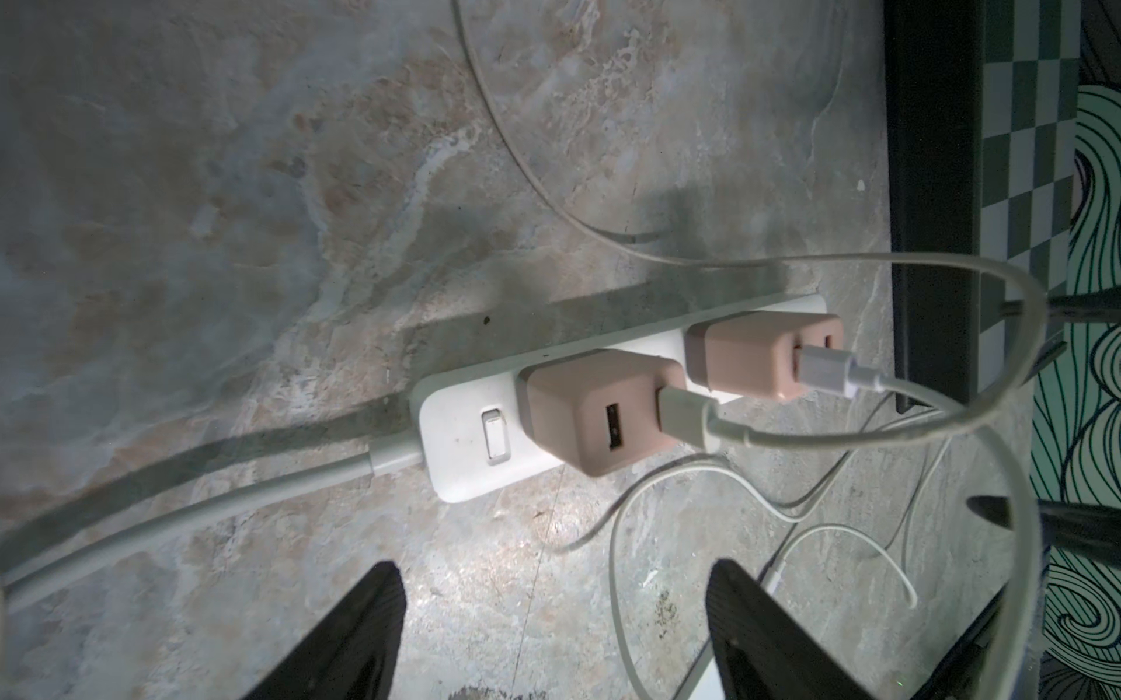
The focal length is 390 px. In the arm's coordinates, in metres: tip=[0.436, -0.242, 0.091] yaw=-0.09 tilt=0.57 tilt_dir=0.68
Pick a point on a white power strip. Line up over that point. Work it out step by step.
White power strip: at (480, 453)
Spot straight below the gripper: (493, 493)
Gap right in the picture ~ -0.004 m
Gap up in the picture ~ 0.015 m
Picture right, in the arm's axes = (cos(yaw), sin(yaw)) = (cos(-0.09), sin(-0.09)) = (0.996, -0.090)
Picture up, in the arm's axes = (-sin(yaw), cos(yaw)) = (0.090, 0.996)
Move = gap right * picture right + gap up * picture up = -0.004 * (0.996, -0.090) + 0.015 * (0.090, 0.996) = (-0.003, 0.015) m
Goal = tip + move = (0.436, -0.242) + (-0.003, 0.015) = (0.433, -0.227) m
Length of the move = sqrt((-0.003)**2 + 0.015**2) = 0.015 m
Already lined up (within 0.02 m)? 0.015 < 0.02, so yes
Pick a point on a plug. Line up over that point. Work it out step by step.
Plug: at (585, 397)
Spot straight below the gripper: (493, 493)
Gap right in the picture ~ 0.015 m
Gap up in the picture ~ 0.038 m
Picture right, in the arm's axes = (cos(yaw), sin(yaw)) = (cos(-0.09), sin(-0.09)) = (0.996, -0.090)
Picture up, in the arm's axes = (-sin(yaw), cos(yaw)) = (0.090, 0.996)
Move = gap right * picture right + gap up * picture up = 0.015 * (0.996, -0.090) + 0.038 * (0.090, 0.996) = (0.018, 0.036) m
Goal = tip + move = (0.436, -0.242) + (0.018, 0.036) = (0.454, -0.206) m
Length of the move = sqrt(0.018**2 + 0.036**2) = 0.040 m
Already lined up (within 0.02 m)? 0.040 >= 0.02, so no
